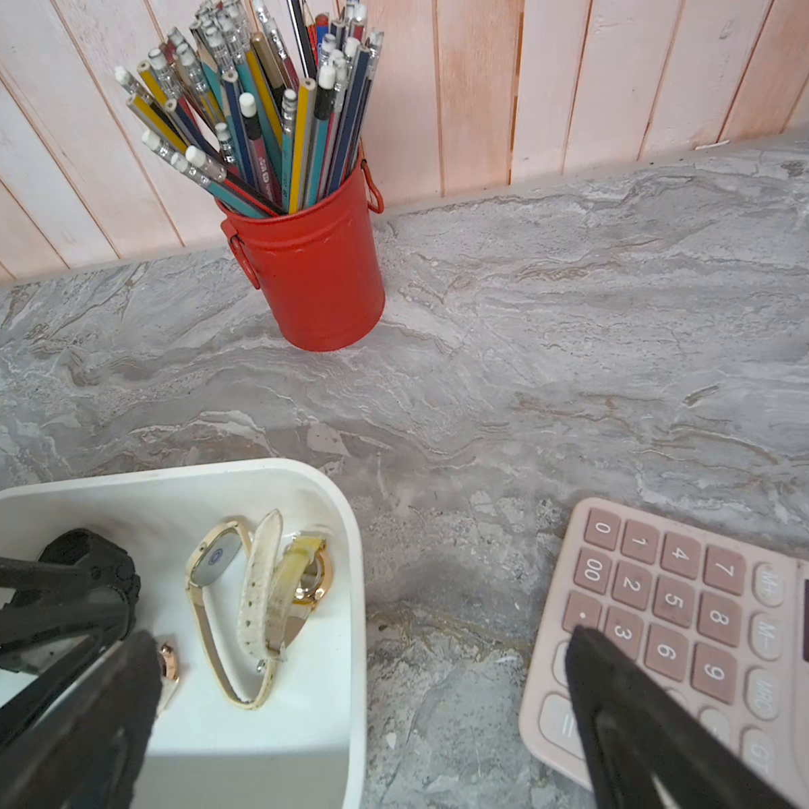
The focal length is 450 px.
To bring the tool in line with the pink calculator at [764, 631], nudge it right.
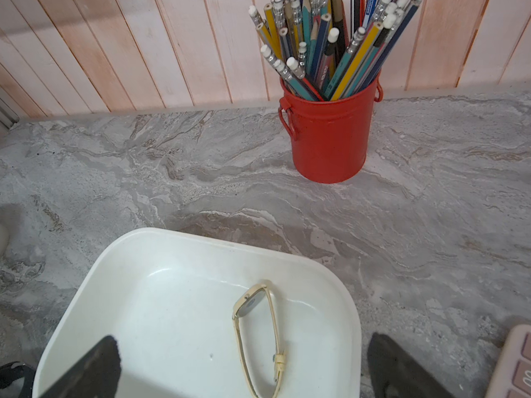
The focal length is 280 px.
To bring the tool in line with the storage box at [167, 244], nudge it left.
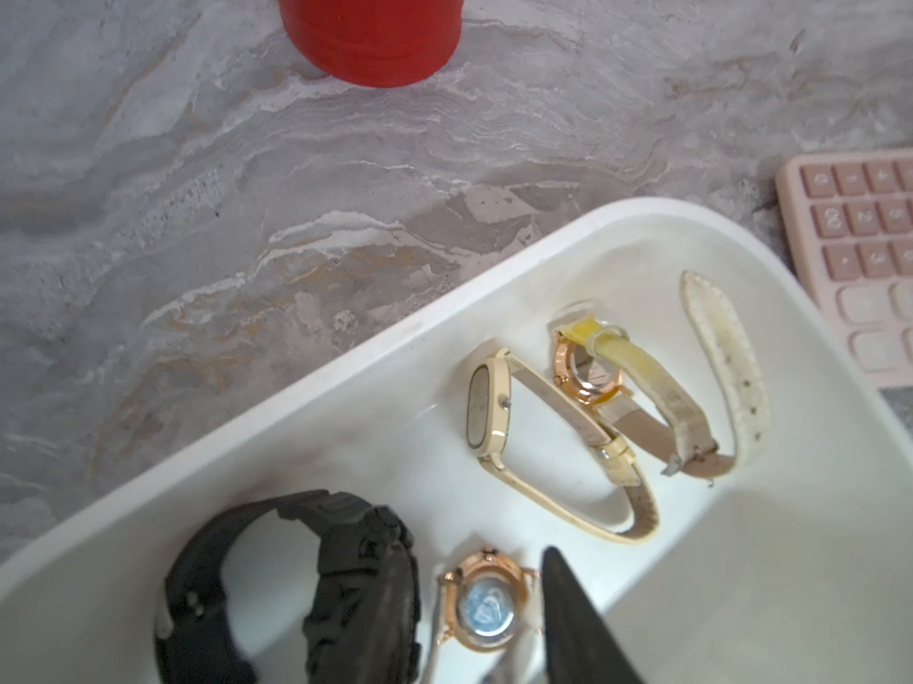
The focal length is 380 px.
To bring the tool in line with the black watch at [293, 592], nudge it left.
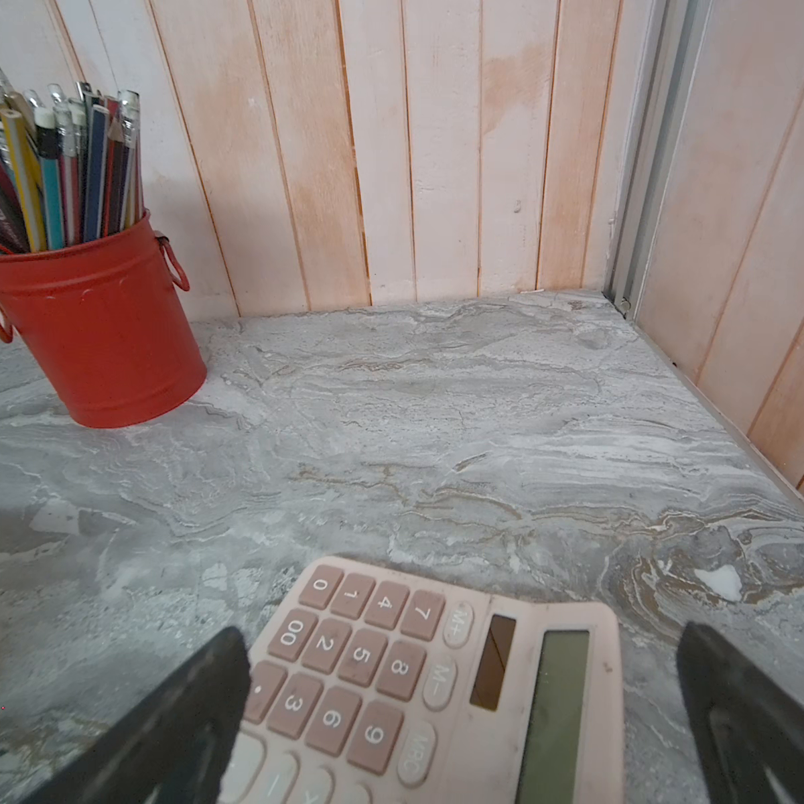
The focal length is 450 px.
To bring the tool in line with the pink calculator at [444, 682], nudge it left.
